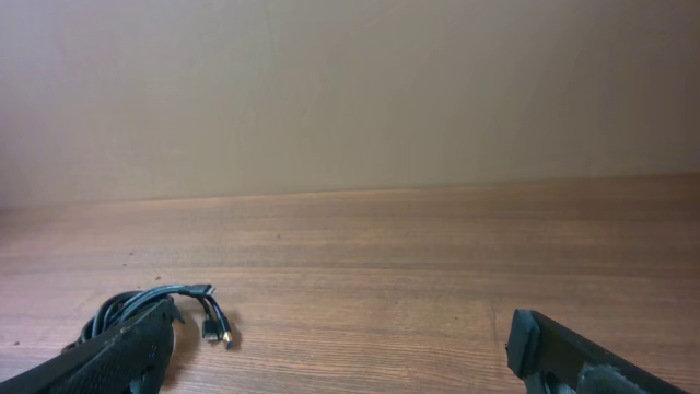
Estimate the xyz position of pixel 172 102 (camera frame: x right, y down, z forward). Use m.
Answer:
(-0.315, -0.170, 0.638)

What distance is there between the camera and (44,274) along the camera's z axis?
0.517 meters

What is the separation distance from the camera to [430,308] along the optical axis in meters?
0.357

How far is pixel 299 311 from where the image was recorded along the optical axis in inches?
14.93

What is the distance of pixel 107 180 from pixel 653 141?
3.250 feet

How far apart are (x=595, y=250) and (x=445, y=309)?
20.1cm

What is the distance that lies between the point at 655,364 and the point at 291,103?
0.550 m

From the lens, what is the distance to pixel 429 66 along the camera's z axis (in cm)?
54.1

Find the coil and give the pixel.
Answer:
(137, 304)

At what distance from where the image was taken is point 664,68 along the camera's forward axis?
490mm

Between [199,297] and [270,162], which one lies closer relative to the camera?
[199,297]

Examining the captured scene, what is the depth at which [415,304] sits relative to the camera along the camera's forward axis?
365 millimetres

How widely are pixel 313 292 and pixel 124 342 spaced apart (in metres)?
0.337

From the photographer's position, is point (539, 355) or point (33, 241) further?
point (33, 241)

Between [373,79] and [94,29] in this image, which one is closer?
[373,79]

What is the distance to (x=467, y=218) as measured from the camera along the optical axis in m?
0.506

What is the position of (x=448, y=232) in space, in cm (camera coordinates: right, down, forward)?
(13.9, 4.9, 48.0)

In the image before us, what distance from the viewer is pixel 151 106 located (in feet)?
2.132
